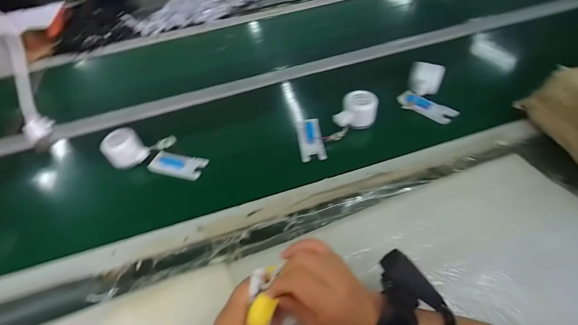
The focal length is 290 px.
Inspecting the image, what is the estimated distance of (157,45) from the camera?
2.786 feet

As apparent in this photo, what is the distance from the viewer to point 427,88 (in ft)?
1.872

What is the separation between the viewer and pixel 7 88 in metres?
0.688

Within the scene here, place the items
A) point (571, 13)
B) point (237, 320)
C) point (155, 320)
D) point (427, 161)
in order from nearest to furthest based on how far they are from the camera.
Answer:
1. point (237, 320)
2. point (155, 320)
3. point (427, 161)
4. point (571, 13)

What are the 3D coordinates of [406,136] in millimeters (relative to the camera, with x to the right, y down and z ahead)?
(264, -59, 666)

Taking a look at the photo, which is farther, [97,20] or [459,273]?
[97,20]

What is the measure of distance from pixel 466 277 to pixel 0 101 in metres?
1.001

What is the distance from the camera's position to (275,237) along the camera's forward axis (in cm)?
43.6

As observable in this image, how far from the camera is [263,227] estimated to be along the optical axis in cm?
44.7

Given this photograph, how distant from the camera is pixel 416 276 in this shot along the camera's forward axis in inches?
12.55

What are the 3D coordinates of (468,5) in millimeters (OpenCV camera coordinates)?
(583, -512, 962)

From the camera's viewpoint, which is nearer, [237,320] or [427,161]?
[237,320]

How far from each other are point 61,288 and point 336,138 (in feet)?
1.575

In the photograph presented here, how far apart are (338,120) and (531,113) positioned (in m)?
0.459

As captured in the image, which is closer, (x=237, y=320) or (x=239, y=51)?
(x=237, y=320)

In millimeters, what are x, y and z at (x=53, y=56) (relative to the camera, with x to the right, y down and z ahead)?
(-668, -300, 828)

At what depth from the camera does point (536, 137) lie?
526mm

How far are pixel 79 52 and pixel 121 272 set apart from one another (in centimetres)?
73.2

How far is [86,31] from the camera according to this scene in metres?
0.890

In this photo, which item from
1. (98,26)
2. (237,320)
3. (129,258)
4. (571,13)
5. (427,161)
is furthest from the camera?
(98,26)

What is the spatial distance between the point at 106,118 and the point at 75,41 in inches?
14.02

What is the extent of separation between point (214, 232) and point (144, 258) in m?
0.106

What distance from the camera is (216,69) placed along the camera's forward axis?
87.3 cm
